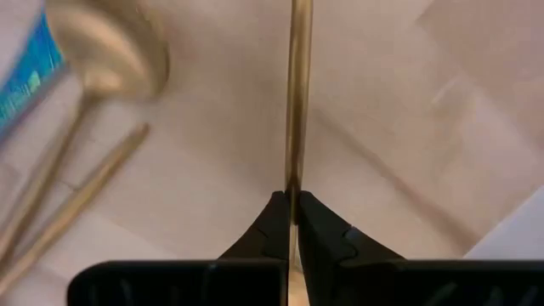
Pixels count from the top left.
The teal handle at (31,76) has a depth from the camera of 10.1 cm.
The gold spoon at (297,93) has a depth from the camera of 10.8 cm.
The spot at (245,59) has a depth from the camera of 10.3 cm.
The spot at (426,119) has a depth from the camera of 11.4 cm.
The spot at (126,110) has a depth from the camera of 10.7 cm.
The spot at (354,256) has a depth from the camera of 6.0 cm.
